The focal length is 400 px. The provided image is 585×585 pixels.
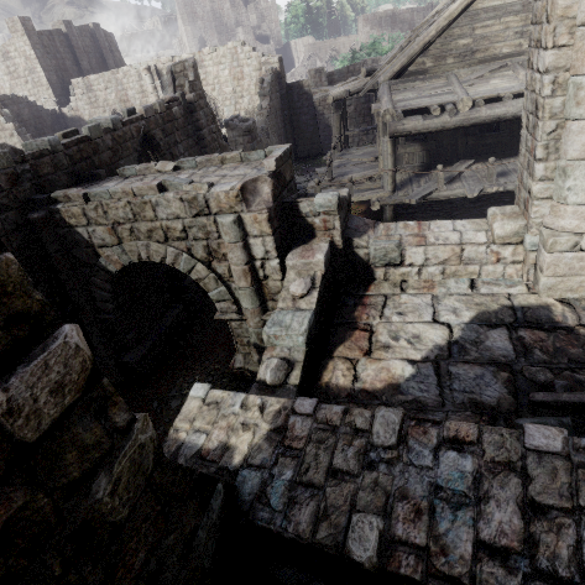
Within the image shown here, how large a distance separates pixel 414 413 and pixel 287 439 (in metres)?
2.15

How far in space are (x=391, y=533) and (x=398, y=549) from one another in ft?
0.40

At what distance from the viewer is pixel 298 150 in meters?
31.8

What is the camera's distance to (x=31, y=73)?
31656 mm

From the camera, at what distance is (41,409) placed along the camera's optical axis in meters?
2.06

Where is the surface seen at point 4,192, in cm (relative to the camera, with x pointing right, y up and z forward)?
(-597, 210, 811)

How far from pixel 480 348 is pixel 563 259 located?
2.14 meters

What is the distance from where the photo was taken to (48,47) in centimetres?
3245

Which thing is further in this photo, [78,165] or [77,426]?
[78,165]

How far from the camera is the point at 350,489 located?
3.79 metres

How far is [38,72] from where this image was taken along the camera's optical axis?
31525 mm

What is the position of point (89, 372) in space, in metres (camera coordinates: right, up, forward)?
(-1.18, -0.46, 2.36)

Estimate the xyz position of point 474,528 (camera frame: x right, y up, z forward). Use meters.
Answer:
(1.40, -1.81, 3.19)

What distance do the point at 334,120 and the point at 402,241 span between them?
41.5ft

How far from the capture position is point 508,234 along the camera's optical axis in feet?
24.0

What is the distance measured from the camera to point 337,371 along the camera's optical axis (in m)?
6.62

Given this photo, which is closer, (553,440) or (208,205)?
(553,440)

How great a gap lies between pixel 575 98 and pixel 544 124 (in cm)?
51

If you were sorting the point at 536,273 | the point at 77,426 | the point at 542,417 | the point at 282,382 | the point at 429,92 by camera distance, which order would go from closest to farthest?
the point at 77,426 < the point at 542,417 < the point at 282,382 < the point at 536,273 < the point at 429,92

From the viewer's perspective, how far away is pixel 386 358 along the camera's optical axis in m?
6.65

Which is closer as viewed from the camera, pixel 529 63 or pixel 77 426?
pixel 77 426

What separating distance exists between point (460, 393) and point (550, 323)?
7.40 feet

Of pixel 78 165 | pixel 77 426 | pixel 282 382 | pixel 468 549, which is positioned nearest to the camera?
pixel 77 426
